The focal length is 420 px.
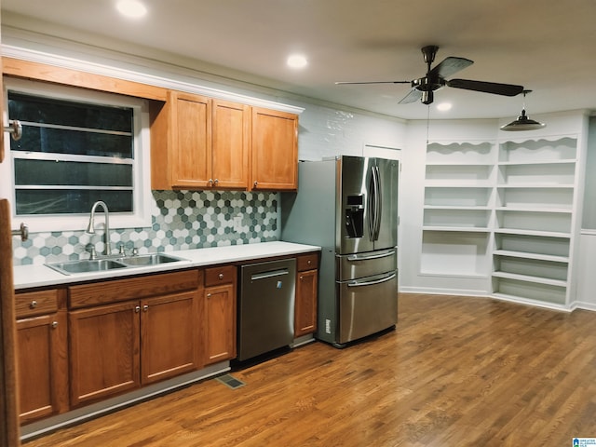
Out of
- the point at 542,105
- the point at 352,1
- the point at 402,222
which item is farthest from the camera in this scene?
the point at 402,222

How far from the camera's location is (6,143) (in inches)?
106

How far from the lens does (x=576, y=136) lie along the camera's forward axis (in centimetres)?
500

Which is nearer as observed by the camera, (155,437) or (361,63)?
(155,437)

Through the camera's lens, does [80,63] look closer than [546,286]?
Yes

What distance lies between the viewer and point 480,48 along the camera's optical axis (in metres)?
2.99

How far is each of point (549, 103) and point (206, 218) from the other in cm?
401

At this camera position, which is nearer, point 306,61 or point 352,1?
point 352,1

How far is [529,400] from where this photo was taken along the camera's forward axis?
113 inches

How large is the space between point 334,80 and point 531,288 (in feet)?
12.8

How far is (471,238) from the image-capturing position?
587 centimetres

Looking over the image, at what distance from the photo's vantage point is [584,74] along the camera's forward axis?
357 cm

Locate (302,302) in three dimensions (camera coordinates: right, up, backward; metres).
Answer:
(0.04, -0.71, -3.77)

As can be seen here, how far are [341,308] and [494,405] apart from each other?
1.42 meters

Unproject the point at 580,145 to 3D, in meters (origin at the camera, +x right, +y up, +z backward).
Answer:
(3.37, 0.93, -4.98)

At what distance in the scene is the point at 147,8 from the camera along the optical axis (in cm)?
244

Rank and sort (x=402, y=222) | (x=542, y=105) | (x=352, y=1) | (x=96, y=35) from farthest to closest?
(x=402, y=222) > (x=542, y=105) > (x=96, y=35) > (x=352, y=1)

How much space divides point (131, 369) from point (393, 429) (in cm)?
168

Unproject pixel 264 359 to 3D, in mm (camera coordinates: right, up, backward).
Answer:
(-277, -1145, -3502)

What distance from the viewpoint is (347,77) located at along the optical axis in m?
3.80

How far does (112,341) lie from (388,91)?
335 centimetres

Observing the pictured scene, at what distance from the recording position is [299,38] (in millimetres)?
2857

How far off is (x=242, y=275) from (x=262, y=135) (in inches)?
50.0
